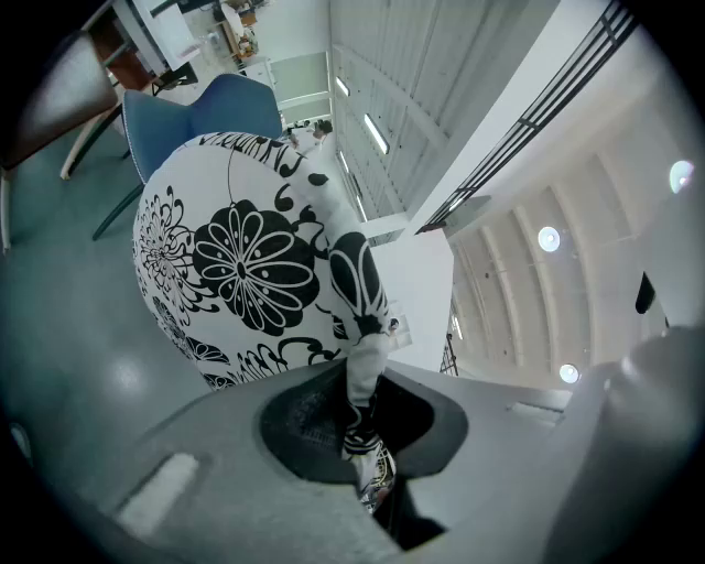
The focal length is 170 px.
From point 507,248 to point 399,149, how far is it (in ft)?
9.310

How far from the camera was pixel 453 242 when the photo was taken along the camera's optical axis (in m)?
4.124

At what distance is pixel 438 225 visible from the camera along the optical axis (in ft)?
12.658

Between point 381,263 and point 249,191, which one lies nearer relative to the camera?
point 249,191

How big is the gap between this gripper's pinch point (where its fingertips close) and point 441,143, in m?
2.405

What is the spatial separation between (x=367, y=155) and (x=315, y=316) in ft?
17.183

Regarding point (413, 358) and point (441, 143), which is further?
point (413, 358)

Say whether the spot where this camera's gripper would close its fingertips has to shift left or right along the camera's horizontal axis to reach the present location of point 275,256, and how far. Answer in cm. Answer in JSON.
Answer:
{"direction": "left", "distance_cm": 5.3}

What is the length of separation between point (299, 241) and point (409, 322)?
3.812 metres

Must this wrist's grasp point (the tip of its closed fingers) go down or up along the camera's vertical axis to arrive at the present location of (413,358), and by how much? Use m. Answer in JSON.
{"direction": "down", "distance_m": 1.787}

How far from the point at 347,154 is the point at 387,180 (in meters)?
3.290

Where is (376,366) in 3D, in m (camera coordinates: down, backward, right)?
(0.039, -0.070, 0.010)

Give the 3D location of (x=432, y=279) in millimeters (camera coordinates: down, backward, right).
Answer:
(-6, -3764, 1875)

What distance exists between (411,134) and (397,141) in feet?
1.728

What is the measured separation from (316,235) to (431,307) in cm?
410.0

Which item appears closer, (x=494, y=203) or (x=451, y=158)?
(x=451, y=158)

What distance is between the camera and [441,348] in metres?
3.676

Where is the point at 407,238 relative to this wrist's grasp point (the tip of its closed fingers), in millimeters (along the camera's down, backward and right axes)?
(-978, -3483, 1187)

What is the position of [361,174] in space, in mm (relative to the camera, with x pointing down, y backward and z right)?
(-3461, -4952, 262)

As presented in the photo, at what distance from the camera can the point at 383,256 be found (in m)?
3.660

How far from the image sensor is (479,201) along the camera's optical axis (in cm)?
275.0

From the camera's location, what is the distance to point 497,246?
2.824 m

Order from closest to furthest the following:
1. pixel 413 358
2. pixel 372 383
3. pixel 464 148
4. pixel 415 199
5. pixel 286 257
pixel 372 383 < pixel 286 257 < pixel 464 148 < pixel 415 199 < pixel 413 358

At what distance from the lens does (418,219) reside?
8.622ft

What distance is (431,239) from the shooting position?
12.672 ft

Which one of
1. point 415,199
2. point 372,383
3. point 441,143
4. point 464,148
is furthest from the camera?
point 415,199

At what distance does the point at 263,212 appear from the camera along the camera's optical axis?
0.292 feet
